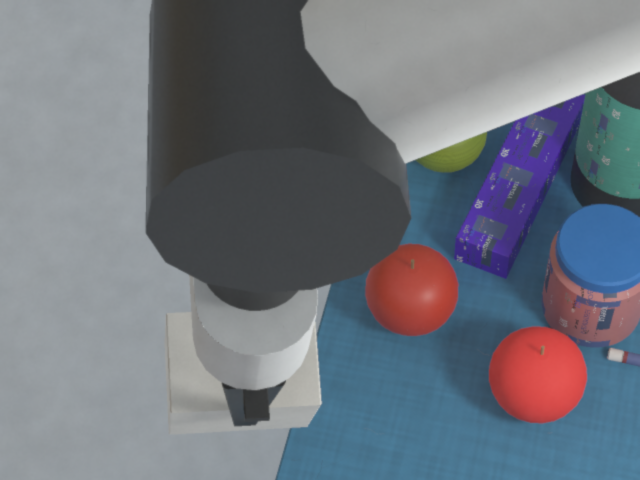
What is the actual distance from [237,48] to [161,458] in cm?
129.1

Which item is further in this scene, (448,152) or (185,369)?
(448,152)

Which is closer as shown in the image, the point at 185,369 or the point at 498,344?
the point at 185,369

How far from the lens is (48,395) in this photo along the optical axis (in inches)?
71.87

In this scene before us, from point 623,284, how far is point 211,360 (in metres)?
0.454

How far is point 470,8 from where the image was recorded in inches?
20.39

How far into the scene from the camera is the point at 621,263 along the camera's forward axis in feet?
3.554

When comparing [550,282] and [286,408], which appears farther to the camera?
[550,282]

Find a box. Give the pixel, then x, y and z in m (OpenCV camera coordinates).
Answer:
(517,187), at (0.162, -0.043, 1.199)

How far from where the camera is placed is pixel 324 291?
6.204ft

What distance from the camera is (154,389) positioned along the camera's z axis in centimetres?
182.5

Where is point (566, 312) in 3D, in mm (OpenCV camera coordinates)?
(189, 56, 1123)

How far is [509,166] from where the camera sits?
1.210 metres

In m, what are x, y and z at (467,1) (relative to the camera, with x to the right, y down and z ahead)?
(0.052, -0.084, 0.518)

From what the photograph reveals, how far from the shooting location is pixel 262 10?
1.797 ft

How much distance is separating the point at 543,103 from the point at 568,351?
569mm

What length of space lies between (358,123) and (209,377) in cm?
30.5

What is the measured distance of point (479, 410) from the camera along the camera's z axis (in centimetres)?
113.1
